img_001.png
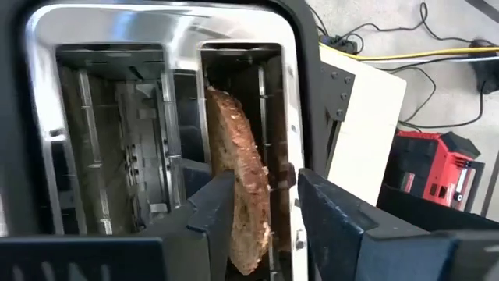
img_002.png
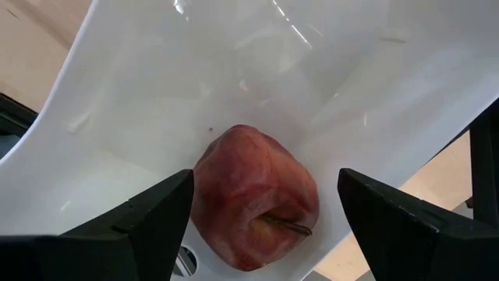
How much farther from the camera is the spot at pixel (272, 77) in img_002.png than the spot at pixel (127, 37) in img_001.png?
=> 7.3 cm
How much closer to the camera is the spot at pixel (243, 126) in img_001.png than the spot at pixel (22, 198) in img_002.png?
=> 5.2 cm
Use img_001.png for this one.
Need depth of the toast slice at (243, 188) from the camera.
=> 10.7 cm
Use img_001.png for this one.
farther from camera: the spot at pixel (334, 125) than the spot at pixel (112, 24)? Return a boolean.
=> true
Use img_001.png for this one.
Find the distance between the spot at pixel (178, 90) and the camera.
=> 9.6 cm
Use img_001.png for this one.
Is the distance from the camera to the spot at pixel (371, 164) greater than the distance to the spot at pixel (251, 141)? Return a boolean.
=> true
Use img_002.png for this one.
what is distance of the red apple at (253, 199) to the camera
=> 11.1 cm
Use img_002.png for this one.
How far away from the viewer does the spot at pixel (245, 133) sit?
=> 12.5 cm
